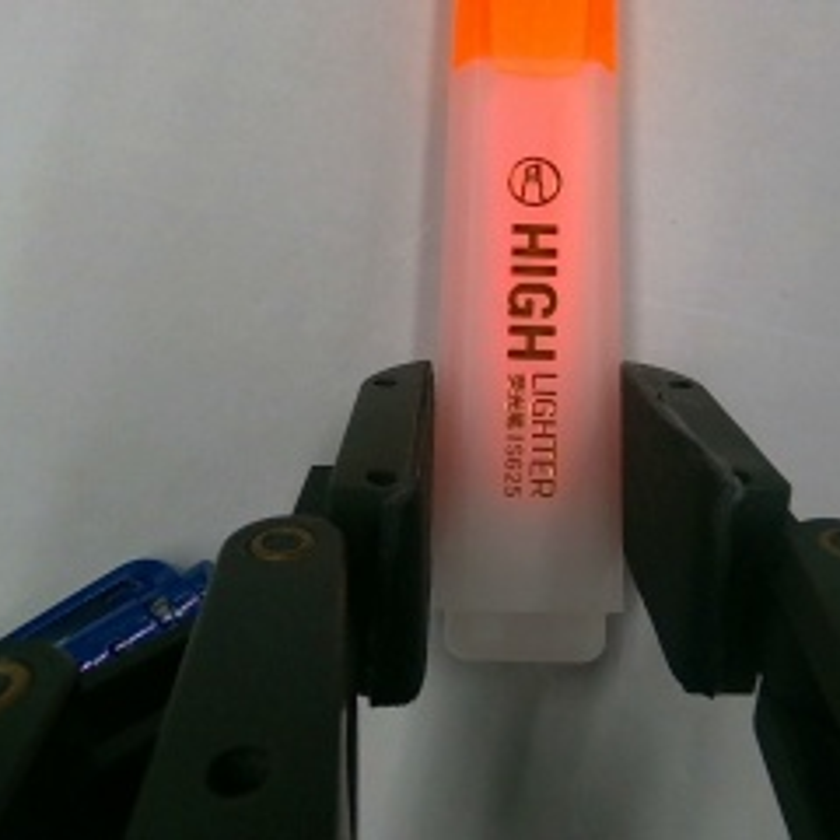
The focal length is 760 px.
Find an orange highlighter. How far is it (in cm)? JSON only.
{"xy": [523, 551], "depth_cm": 9.2}
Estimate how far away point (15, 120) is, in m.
0.12
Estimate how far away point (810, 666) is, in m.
0.07
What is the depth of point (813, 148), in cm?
12.0
